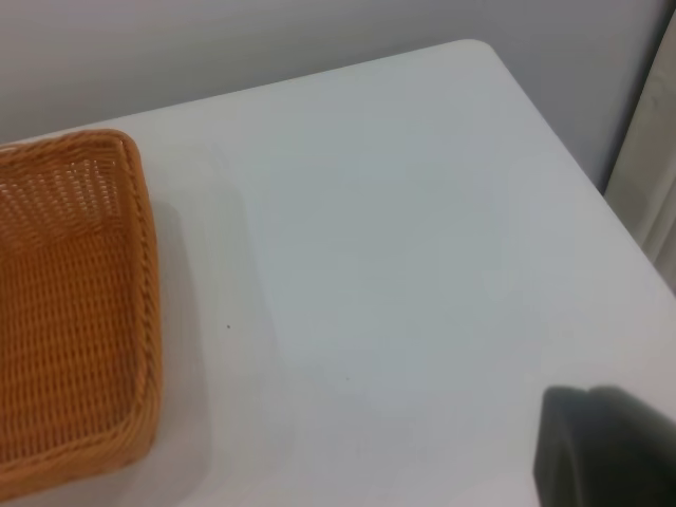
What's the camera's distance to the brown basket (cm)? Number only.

48.4

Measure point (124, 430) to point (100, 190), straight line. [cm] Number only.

22.9

